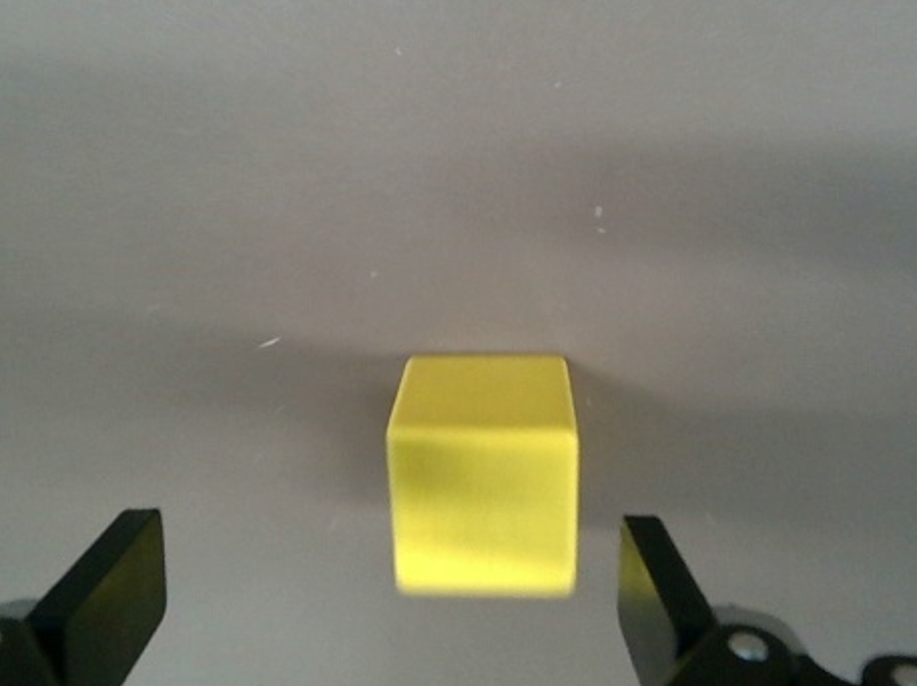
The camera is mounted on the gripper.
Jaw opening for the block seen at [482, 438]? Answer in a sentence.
The breadth of the block seen at [482, 438] is about 0.048m.
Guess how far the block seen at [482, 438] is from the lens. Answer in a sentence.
In camera coordinates, the block seen at [482, 438] has a depth of 0.198m.
